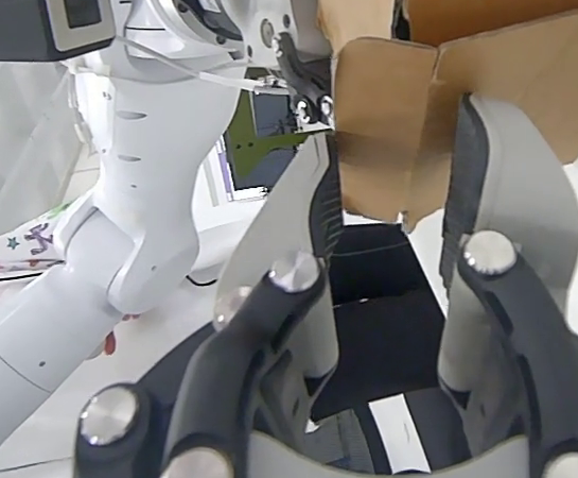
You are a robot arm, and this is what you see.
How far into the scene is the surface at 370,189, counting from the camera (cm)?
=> 13.8 centimetres
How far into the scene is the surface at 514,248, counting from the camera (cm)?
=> 8.1 centimetres
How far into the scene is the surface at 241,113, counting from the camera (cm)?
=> 95.2 centimetres
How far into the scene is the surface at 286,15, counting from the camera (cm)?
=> 17.9 centimetres
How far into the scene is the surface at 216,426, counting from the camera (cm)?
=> 7.0 centimetres
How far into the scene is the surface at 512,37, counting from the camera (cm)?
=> 9.4 centimetres
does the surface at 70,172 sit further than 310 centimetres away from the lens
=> Yes
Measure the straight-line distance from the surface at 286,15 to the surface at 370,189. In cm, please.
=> 8.3 centimetres
